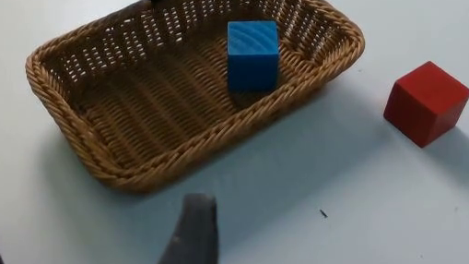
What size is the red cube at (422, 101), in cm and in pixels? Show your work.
True span ≈ 7.3 cm
Edges: (396, 81), (454, 125)
Span in the image = √((454 − 396)² + (125 − 81)²) = 73 px
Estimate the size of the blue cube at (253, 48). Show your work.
True span ≈ 7.2 cm
Edges: (253, 21), (253, 91)
Span in the image = 91 − 21 = 70 px
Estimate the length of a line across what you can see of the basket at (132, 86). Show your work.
True span ≈ 17.4 cm
Edges: (162, 2), (242, 139)
Span in the image = √((242 − 162)² + (139 − 2)²) = 159 px
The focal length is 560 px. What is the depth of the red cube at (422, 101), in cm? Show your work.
Distance from the camera = focal length × true span / span in the image = 560 × 7.3 / 73 = 56.0 cm
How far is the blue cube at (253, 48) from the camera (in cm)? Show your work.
Distance from the camera = focal length × true span / span in the image = 560 × 7.2 / 70 = 57.6 cm
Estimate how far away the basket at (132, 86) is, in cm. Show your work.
Distance from the camera = focal length × true span / span in the image = 560 × 17.4 / 159 = 61.3 cm
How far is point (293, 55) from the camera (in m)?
0.620
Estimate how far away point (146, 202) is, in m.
0.503
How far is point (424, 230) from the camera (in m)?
0.477
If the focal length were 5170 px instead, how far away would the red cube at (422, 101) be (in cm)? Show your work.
Distance from the camera = focal length × true span / span in the image = 5170 × 7.3 / 73 = 517.0 cm
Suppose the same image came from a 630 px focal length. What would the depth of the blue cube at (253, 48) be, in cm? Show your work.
Distance from the camera = focal length × true span / span in the image = 630 × 7.2 / 70 = 64.8 cm
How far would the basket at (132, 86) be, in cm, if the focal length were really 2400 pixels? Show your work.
Distance from the camera = focal length × true span / span in the image = 2400 × 17.4 / 159 = 262.6 cm
